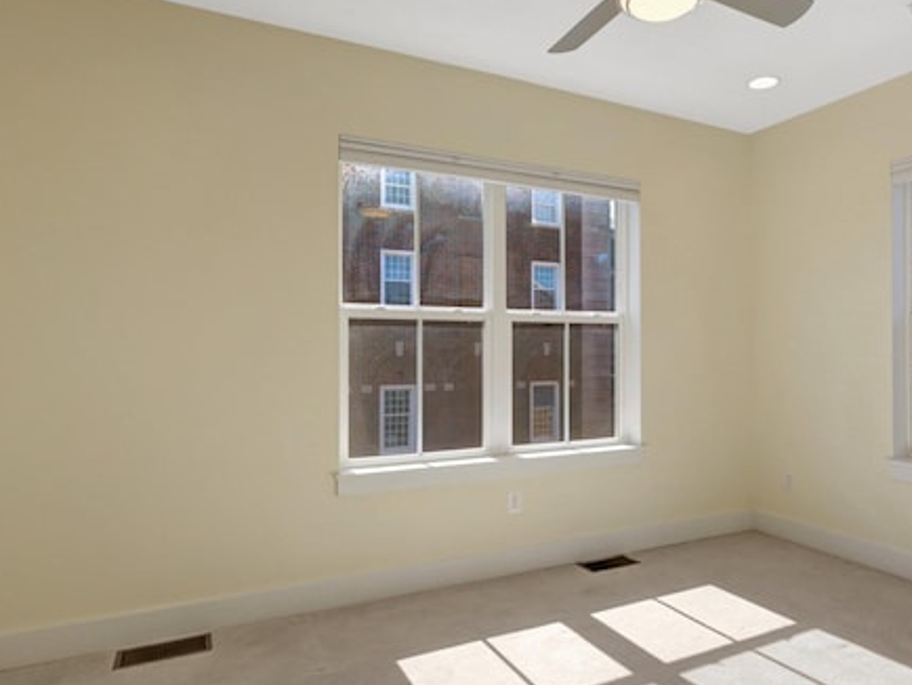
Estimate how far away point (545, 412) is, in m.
3.870
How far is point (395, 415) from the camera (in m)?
3.412
